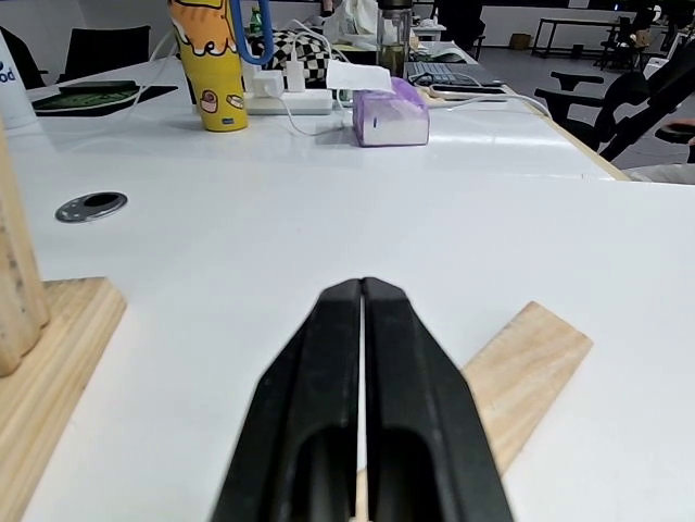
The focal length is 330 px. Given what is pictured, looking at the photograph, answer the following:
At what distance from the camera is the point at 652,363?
0.175 meters

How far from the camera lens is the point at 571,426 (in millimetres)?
149

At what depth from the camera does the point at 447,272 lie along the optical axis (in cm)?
23.7

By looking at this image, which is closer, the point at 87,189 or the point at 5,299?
the point at 5,299

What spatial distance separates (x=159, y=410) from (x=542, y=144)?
53.9 centimetres

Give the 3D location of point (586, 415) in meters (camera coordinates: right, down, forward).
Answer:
(0.107, 0.064, 0.152)

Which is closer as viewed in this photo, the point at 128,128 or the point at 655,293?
the point at 655,293

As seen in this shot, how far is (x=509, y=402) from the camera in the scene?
13.7 cm

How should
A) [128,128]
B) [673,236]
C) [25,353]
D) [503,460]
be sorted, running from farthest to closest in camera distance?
[128,128] > [673,236] > [25,353] > [503,460]

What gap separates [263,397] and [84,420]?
141mm

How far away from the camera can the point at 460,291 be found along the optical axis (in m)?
0.220

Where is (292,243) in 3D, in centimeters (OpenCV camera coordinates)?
(-4.9, -2.7, 26.6)

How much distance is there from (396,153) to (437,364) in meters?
0.416

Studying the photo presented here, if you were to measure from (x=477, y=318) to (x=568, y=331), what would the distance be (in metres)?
0.048

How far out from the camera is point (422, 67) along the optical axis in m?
0.963

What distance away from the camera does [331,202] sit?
32.4 cm

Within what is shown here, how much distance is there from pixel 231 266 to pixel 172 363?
0.085 meters

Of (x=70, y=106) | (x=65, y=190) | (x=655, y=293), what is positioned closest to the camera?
(x=655, y=293)

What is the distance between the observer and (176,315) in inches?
7.82

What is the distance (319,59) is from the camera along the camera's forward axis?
0.680m

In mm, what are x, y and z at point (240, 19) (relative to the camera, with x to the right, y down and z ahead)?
(-158, -359, 461)

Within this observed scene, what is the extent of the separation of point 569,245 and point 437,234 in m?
0.103

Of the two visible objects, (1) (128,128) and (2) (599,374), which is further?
(1) (128,128)
